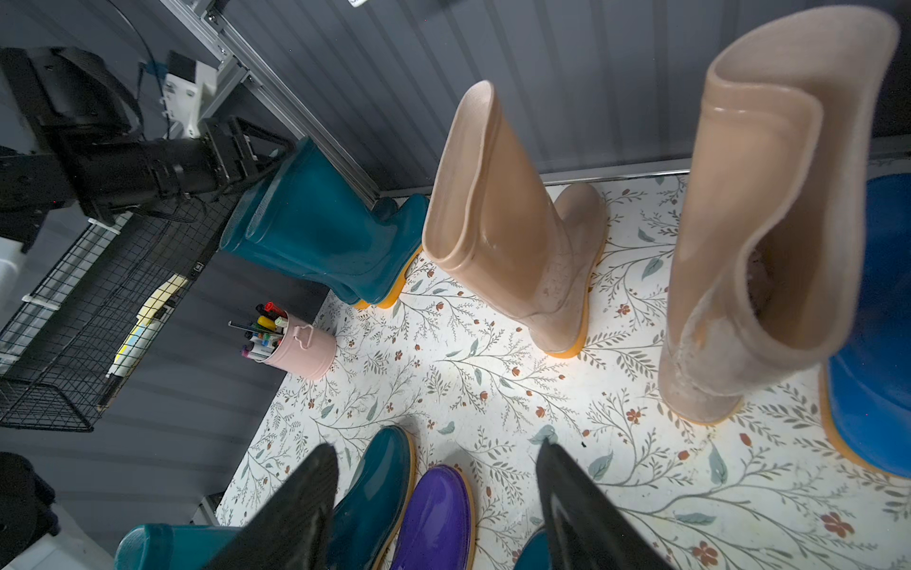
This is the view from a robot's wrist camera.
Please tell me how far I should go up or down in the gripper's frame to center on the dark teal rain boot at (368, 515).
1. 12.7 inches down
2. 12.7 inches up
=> 1.
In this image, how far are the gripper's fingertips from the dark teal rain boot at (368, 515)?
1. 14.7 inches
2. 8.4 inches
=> 1.
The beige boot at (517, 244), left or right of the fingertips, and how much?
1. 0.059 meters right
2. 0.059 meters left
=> 1.
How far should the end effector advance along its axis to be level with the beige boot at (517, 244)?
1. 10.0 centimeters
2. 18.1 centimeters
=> 2.
